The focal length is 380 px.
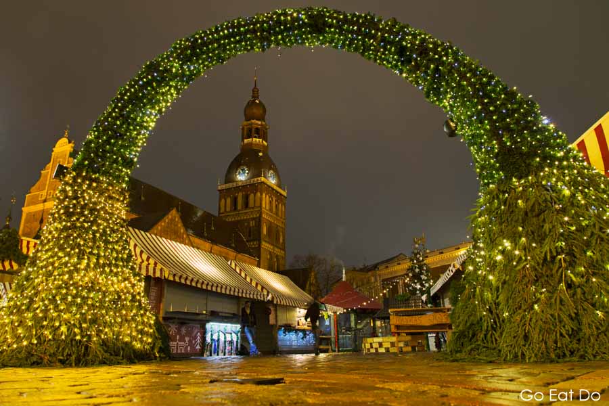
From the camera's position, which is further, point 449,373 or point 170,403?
point 449,373

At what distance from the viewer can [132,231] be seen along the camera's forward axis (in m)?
12.2

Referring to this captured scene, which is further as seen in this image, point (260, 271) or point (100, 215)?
point (260, 271)

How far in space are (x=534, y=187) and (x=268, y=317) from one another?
42.3ft

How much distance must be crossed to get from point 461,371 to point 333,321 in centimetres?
1711

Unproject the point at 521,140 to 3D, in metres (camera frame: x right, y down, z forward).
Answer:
(3.27, -0.94, 5.70)

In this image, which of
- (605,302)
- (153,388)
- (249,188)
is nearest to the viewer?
(153,388)

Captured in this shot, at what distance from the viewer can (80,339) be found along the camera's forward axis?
5.75 metres

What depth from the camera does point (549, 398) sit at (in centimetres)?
199

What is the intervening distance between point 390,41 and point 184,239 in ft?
57.3

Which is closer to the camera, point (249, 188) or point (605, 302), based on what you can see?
point (605, 302)

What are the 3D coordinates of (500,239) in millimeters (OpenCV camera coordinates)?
(2821, 521, 5441)

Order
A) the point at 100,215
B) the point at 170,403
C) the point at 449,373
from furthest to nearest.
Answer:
1. the point at 100,215
2. the point at 449,373
3. the point at 170,403

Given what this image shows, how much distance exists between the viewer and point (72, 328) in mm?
5773

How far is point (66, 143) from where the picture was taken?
1549 inches

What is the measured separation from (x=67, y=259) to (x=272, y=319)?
38.3ft

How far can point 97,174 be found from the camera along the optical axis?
281 inches

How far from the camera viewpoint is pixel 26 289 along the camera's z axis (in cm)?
616

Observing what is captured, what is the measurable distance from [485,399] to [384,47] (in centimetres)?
671

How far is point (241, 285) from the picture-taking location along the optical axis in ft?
46.9

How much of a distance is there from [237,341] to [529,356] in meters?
11.7

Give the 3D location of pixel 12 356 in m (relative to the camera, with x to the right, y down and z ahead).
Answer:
(-4.26, 2.25, 5.52)

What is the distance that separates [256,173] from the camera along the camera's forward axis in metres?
61.5
